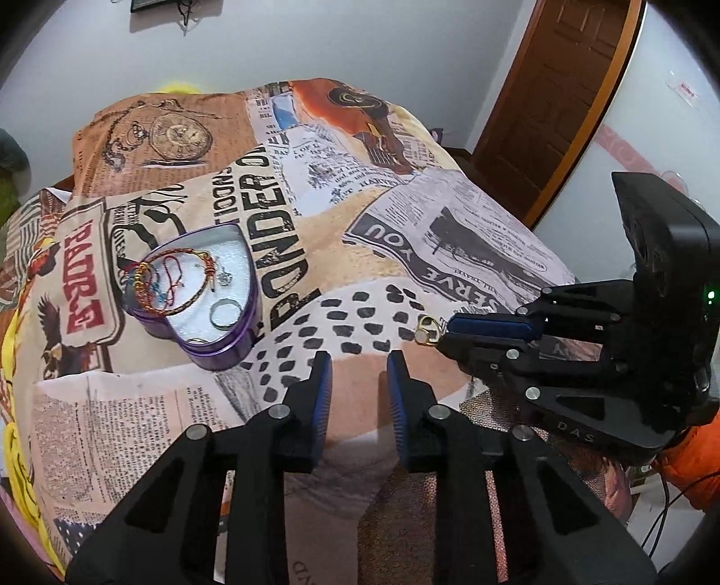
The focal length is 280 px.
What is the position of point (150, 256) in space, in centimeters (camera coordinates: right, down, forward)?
(-15.2, -2.4, 15.7)

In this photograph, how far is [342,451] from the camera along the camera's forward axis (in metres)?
0.11

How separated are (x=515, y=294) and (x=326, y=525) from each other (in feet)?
0.75

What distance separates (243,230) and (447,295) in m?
0.18

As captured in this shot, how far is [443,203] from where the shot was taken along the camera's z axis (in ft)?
0.99

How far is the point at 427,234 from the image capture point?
25.5cm

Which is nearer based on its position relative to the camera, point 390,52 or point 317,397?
point 317,397

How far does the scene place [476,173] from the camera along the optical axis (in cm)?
190.1

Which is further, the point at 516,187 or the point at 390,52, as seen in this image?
the point at 516,187

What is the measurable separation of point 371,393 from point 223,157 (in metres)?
0.47

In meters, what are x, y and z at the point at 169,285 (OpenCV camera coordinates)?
(-0.131, -0.003, 0.157)

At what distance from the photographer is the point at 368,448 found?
4.29 inches

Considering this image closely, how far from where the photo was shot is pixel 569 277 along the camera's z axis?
10.92 inches

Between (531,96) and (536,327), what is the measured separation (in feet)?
6.84

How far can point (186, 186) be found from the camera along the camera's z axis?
28.9 cm

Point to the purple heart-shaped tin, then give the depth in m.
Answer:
(198, 297), 0.157 m

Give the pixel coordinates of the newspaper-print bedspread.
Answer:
[315,212]

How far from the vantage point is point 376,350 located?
0.491ft

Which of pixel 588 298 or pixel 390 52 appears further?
pixel 390 52
